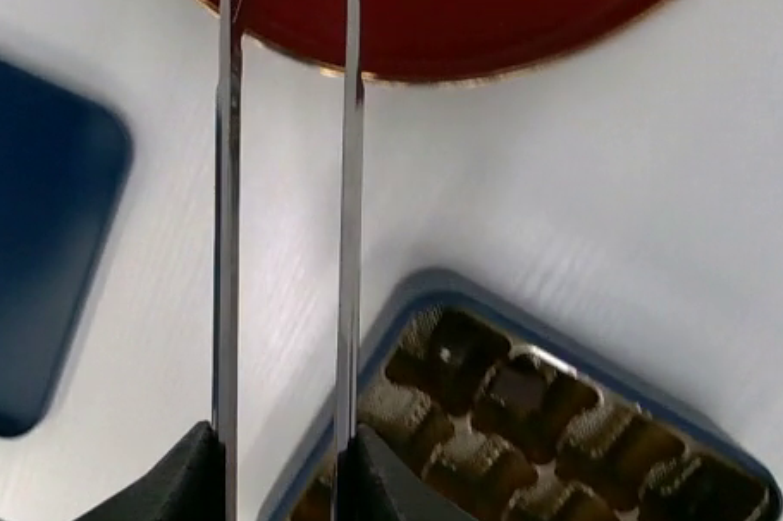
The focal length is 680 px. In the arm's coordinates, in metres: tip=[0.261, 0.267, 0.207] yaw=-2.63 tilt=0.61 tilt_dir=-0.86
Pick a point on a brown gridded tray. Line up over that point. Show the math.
Brown gridded tray: at (558, 463)
Going straight down, the gripper lands at: (340, 285)
Offset right in the picture ≈ 0.104 m
Offset up in the picture ≈ -0.073 m
Picture right, in the arm's axes = (cos(yaw), sin(yaw)) = (cos(-2.63), sin(-2.63)) = (-0.872, -0.490)
Picture up, in the arm's axes = (-sin(yaw), cos(yaw)) = (0.490, -0.872)
Move = offset right · picture right + offset up · picture up = 0.104 · (-0.872, -0.490) + (-0.073) · (0.490, -0.872) = (-0.126, 0.013) m
Goal = tip + move = (0.261, 0.267) + (-0.126, 0.013) = (0.135, 0.280) m
Distance to move = √((-0.126)² + 0.013²) = 0.127 m
Lined up before moving (within 0.02 m)? 0.127 ≥ 0.02, so no
